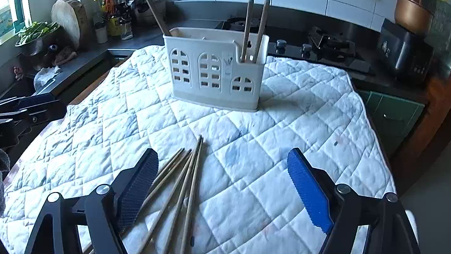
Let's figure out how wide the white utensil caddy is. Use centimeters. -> I'd estimate 18.4 centimeters.
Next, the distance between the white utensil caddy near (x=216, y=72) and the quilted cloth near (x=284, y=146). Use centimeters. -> Roughly 18.0 centimeters.
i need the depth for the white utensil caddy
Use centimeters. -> That's 34.8 centimeters.
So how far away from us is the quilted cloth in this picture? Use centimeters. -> Estimated at 31.3 centimeters.
